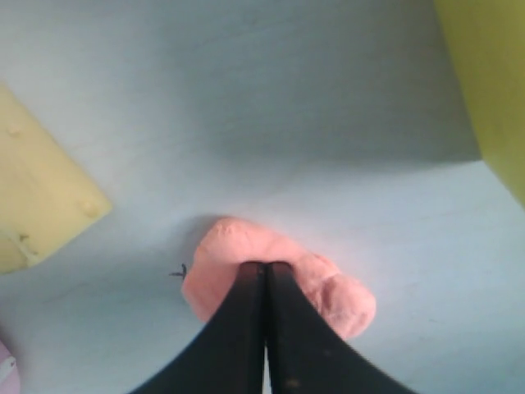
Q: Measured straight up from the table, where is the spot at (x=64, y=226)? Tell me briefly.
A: Its height is 1.7 centimetres.
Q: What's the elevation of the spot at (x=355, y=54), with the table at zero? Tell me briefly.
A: It's 0.0 centimetres up.
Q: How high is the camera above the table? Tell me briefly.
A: The camera is at 9.7 centimetres.
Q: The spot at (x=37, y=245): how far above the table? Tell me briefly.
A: It's 2.7 centimetres up.
